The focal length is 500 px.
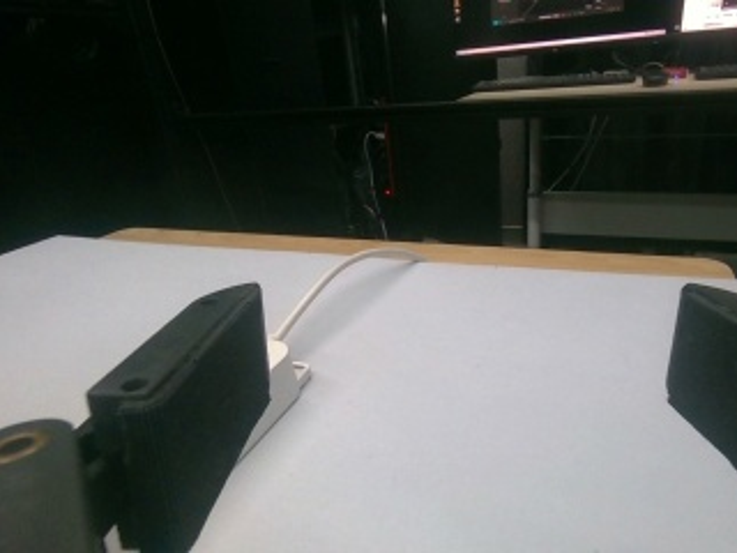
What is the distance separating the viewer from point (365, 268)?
0.495m

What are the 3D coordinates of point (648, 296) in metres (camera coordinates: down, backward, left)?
(0.015, -0.375, -0.220)

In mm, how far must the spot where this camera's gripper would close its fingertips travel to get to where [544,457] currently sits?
165

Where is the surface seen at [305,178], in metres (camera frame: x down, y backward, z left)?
(-0.336, -1.742, 0.212)

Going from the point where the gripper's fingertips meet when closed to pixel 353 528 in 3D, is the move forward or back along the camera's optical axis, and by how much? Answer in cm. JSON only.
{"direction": "forward", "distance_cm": 10.5}

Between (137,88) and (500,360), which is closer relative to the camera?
(500,360)

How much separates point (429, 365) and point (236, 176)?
1.461 metres

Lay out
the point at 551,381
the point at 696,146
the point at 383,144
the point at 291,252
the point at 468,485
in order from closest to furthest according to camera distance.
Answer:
the point at 468,485, the point at 551,381, the point at 291,252, the point at 696,146, the point at 383,144

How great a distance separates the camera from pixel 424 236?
2.288m

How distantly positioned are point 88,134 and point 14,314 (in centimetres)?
90.5

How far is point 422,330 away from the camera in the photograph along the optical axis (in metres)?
0.366

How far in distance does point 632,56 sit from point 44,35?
1.586 metres

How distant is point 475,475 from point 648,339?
0.169 metres

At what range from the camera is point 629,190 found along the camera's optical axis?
193.4cm

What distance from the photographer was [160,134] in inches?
56.79

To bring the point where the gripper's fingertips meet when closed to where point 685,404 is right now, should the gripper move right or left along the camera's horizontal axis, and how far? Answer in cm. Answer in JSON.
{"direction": "right", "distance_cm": 3.8}

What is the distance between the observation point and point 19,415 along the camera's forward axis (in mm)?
327

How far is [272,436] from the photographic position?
27.8cm

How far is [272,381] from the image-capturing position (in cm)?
28.3

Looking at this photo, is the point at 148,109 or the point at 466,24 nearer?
the point at 148,109

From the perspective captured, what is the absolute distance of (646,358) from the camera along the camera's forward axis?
29.9cm

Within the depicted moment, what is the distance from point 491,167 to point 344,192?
59.6 cm

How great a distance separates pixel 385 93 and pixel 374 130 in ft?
0.618

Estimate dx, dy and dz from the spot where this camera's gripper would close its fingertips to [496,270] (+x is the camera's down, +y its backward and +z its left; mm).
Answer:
(-12, -344, -100)

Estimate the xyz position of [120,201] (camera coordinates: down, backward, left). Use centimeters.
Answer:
(-19.3, -134.2, 63.2)

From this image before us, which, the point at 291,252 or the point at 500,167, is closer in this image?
the point at 291,252

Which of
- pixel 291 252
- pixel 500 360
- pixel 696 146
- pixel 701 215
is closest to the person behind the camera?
pixel 500 360
